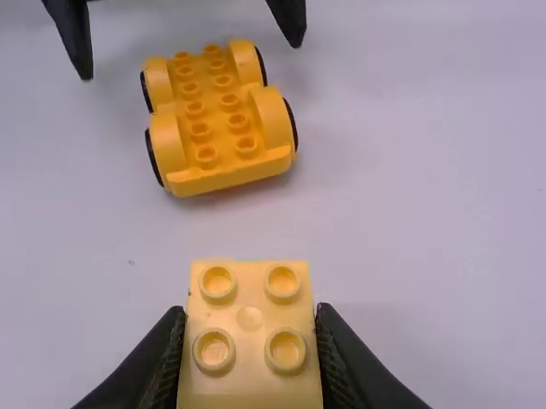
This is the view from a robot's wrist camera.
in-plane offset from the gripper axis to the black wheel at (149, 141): 4.2cm left, 2.7cm up
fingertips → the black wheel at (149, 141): 8.8cm
